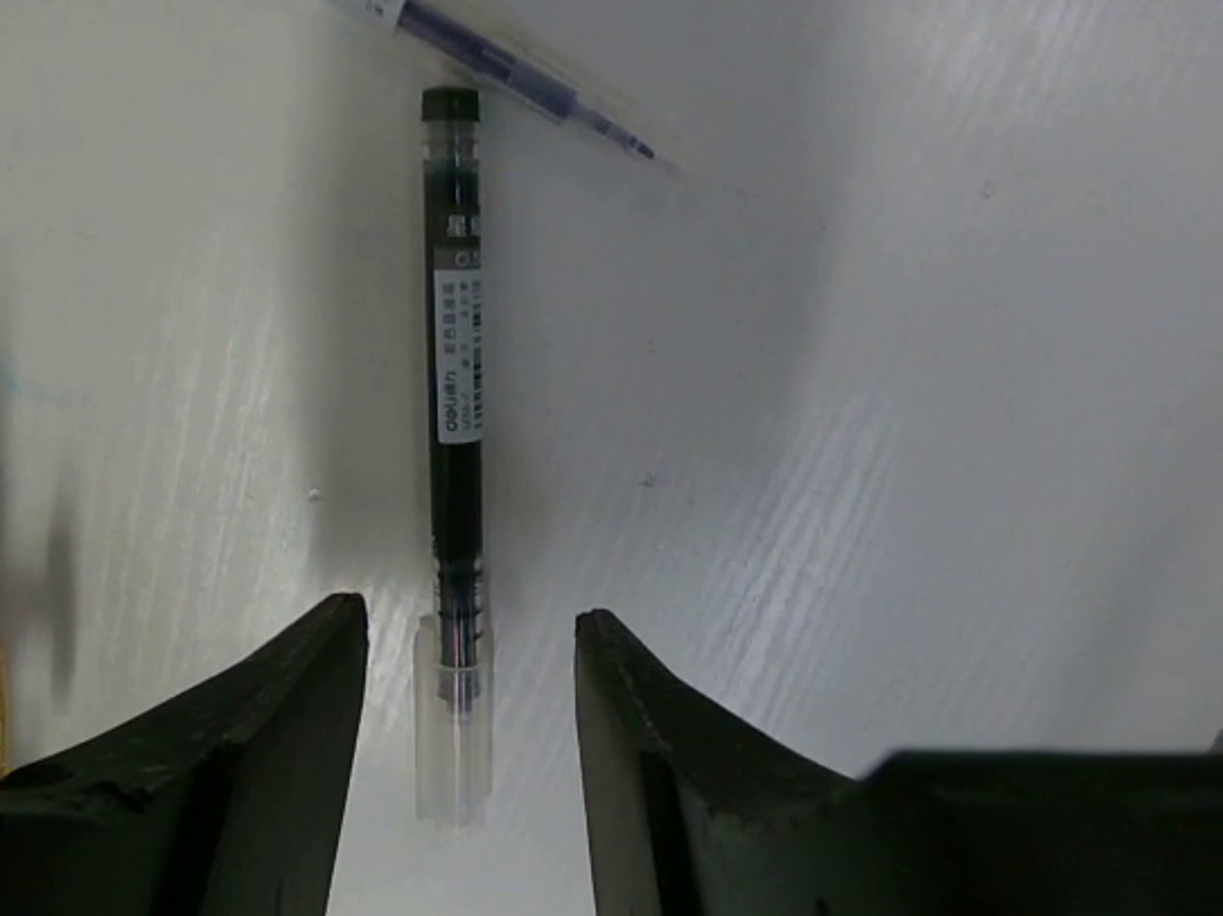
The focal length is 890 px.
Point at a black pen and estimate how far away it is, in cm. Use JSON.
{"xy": [452, 650], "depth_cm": 17.8}
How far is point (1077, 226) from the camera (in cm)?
15.4
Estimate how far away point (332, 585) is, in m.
0.176
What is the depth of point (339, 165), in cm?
15.0
